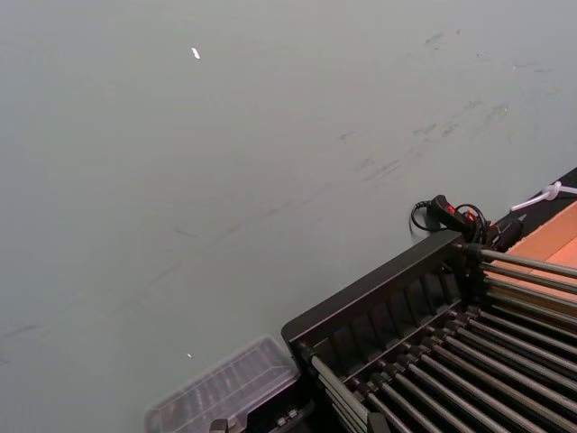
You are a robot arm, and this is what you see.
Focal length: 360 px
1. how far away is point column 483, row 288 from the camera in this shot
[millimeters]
390mm
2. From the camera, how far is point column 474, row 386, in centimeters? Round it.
31cm
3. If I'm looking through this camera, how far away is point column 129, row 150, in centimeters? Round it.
35cm
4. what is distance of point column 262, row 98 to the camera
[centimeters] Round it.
38cm
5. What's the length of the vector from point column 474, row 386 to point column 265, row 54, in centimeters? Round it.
37cm
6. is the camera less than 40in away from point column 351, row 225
yes
